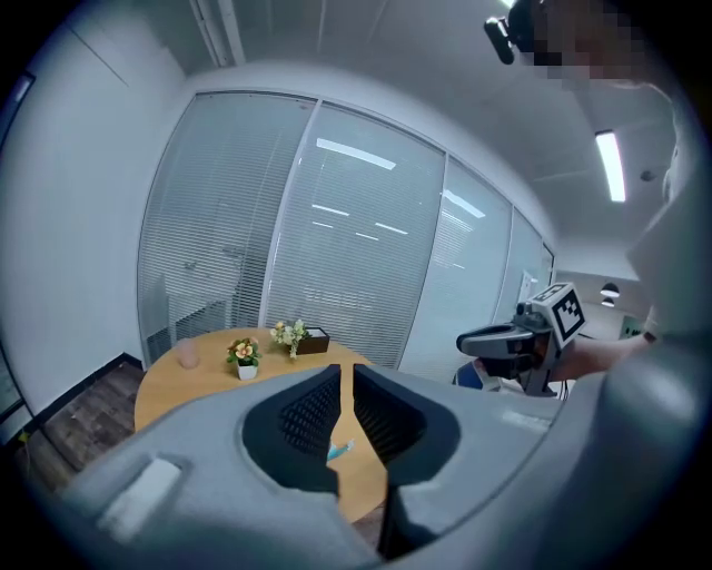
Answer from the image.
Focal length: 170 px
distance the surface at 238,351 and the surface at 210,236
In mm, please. 845 mm
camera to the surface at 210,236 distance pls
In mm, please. 867 mm
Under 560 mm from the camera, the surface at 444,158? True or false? false
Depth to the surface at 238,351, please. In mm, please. 493 mm
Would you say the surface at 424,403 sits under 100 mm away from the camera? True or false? true
